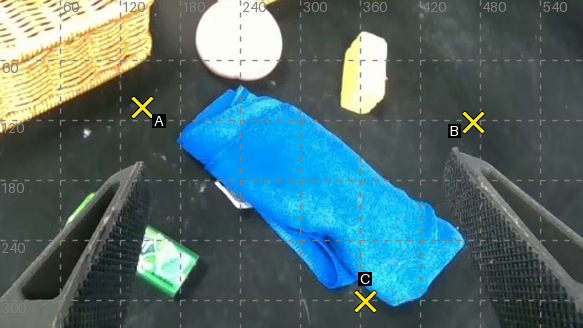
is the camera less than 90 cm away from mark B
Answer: yep
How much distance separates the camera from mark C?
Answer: 29.7 cm
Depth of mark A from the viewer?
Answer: 30.2 cm
